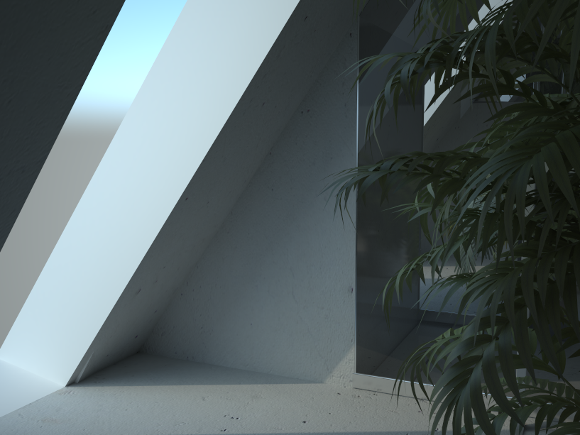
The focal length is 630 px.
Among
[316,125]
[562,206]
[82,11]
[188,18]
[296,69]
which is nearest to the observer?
[562,206]

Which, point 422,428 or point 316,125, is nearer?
point 422,428

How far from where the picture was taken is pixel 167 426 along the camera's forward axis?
2.06 m

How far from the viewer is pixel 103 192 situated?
7.29 ft

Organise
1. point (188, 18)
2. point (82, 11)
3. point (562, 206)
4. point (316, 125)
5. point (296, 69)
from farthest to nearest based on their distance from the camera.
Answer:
point (316, 125) > point (296, 69) > point (188, 18) > point (82, 11) > point (562, 206)

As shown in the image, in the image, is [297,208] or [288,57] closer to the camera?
[288,57]

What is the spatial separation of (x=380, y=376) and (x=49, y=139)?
1482 mm

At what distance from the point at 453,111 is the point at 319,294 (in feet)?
2.73

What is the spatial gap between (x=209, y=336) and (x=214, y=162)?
2.81ft

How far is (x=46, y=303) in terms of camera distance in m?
2.40

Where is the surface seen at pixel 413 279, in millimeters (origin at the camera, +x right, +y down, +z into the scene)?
(440, 222, 2231)

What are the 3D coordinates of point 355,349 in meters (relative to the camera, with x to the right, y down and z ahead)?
(0.25, 0.50, 2.36)

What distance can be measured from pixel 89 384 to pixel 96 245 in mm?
576

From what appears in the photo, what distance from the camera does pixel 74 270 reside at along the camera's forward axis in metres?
2.32

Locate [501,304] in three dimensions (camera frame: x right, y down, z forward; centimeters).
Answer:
(26, 11, 78)

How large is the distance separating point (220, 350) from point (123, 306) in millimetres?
491

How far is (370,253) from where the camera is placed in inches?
90.1

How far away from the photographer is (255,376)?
2499 mm

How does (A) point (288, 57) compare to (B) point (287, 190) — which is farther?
(B) point (287, 190)

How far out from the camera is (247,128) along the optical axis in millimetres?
2134

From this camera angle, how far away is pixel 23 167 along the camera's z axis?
1387 millimetres

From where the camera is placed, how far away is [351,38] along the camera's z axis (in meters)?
2.23

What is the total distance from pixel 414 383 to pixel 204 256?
98 centimetres
